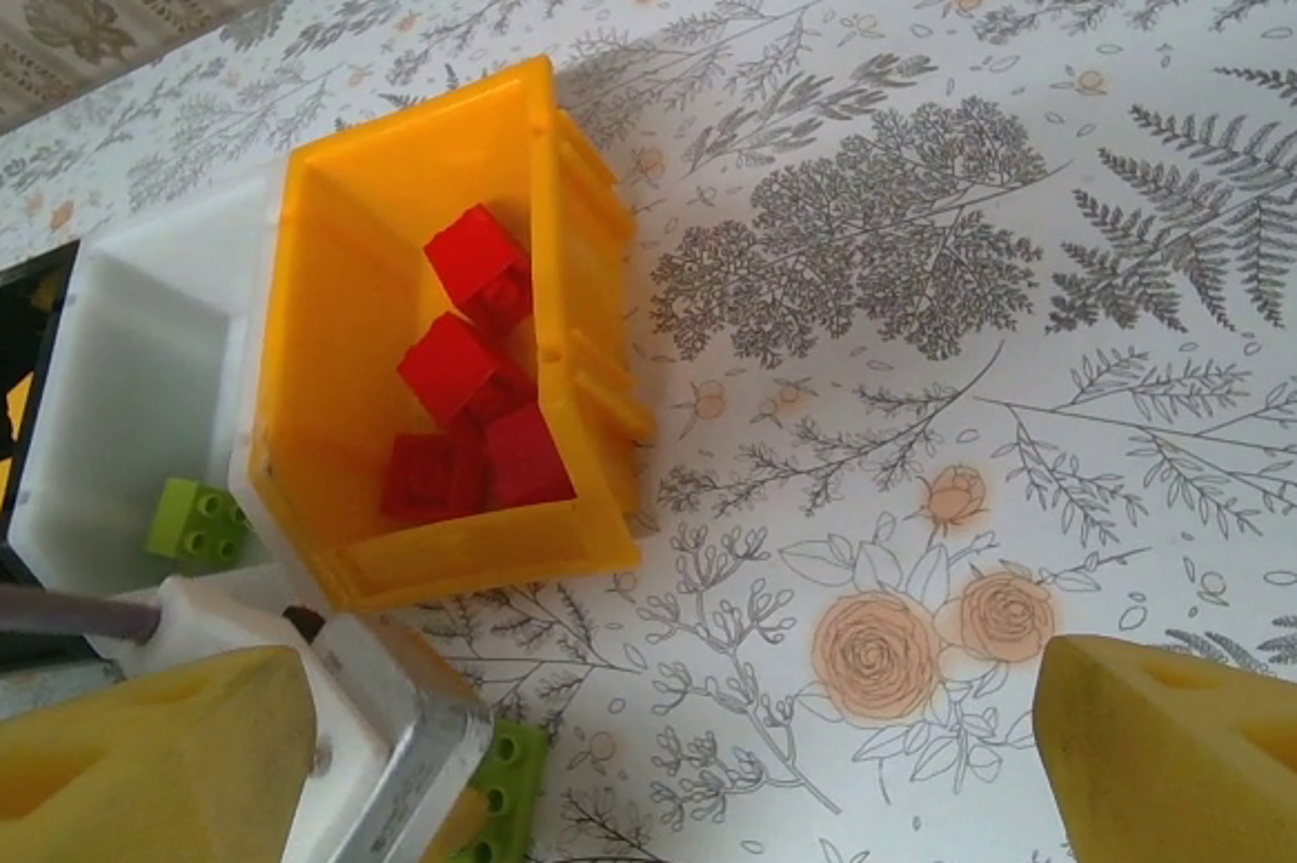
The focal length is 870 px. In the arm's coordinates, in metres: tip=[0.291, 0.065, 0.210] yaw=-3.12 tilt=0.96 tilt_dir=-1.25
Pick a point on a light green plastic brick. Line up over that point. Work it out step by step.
Light green plastic brick: at (199, 523)
Where the gripper would land: (932, 738)
Gap right in the picture ≈ -0.284 m
Gap up in the picture ≈ 0.091 m
Picture right, in the arm's axes = (cos(yaw), sin(yaw)) = (cos(-3.12), sin(-3.12)) = (-1.000, -0.022)
Picture up, in the arm's axes = (-sin(yaw), cos(yaw)) = (0.022, -1.000)
Move = gap right × picture right + gap up × picture up = -0.284 × (-1.000, -0.022) + 0.091 × (0.022, -1.000) = (0.286, -0.085) m
Target = tip + move = (0.291, 0.065) + (0.286, -0.085) = (0.577, -0.020) m
Length of the move = √(0.286² + (-0.085)²) = 0.298 m
Already lined up (within 0.02 m)? 0.298 ≥ 0.02, so no
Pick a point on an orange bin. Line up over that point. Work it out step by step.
Orange bin: at (372, 190)
Where the gripper would land: (932, 738)
Gap right in the picture ≈ -0.184 m
Gap up in the picture ≈ 0.212 m
Picture right, in the arm's axes = (cos(yaw), sin(yaw)) = (cos(-3.12), sin(-3.12)) = (-1.000, -0.022)
Picture up, in the arm's axes = (-sin(yaw), cos(yaw)) = (0.022, -1.000)
Move = gap right × picture right + gap up × picture up = -0.184 × (-1.000, -0.022) + 0.212 × (0.022, -1.000) = (0.189, -0.208) m
Target = tip + move = (0.291, 0.065) + (0.189, -0.208) = (0.480, -0.143) m
Length of the move = √(0.189² + (-0.208)²) = 0.281 m
Already lined up (within 0.02 m)? 0.281 ≥ 0.02, so no
